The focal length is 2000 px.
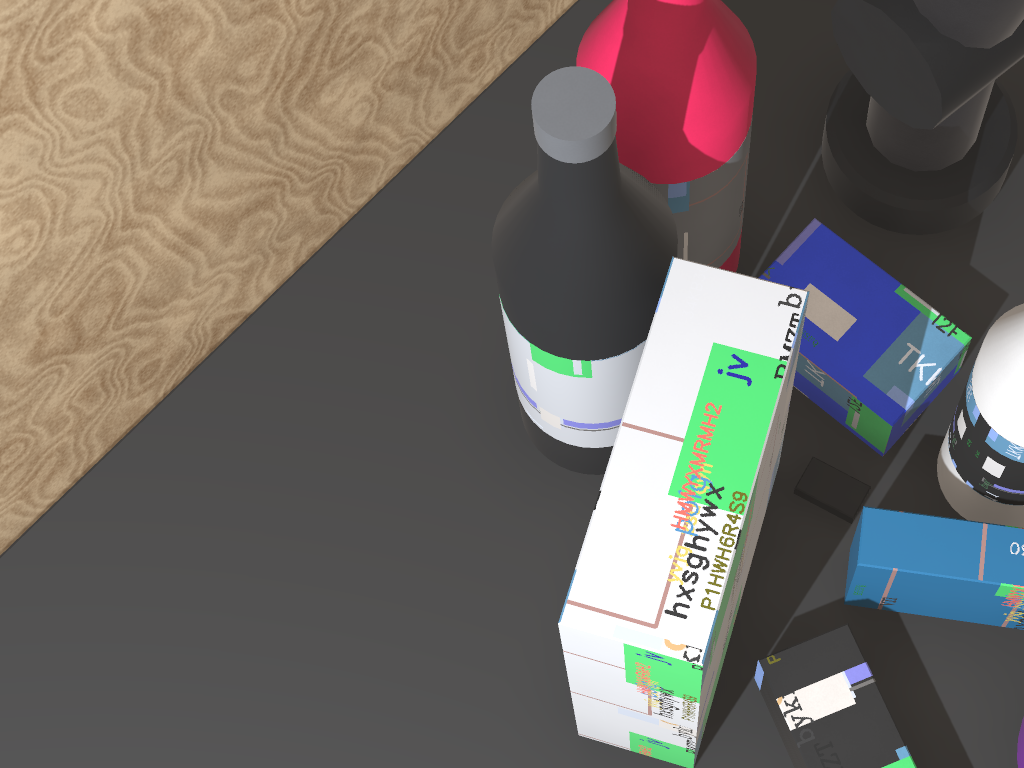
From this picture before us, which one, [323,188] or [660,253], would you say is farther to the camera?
[323,188]

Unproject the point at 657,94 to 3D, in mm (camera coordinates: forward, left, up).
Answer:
(811, -59, 117)

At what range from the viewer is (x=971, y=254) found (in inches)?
39.51

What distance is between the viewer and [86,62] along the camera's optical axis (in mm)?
1020

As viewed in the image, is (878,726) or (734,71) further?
(878,726)

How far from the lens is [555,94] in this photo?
0.710 m

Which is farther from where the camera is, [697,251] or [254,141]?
[254,141]

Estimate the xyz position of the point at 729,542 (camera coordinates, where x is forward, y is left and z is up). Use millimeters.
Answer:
(741, -81, -59)

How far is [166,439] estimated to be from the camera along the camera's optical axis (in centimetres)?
99.7

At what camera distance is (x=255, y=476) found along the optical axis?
987 millimetres

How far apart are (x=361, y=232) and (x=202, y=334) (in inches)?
12.83

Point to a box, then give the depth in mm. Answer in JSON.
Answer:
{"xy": [865, 339], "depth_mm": 943}

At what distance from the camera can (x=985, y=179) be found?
98.0 centimetres

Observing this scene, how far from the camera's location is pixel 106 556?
0.977m

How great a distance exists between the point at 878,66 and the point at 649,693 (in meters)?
0.306

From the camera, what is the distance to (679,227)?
0.903 meters

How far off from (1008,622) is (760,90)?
0.306 meters

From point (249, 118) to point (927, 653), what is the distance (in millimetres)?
516
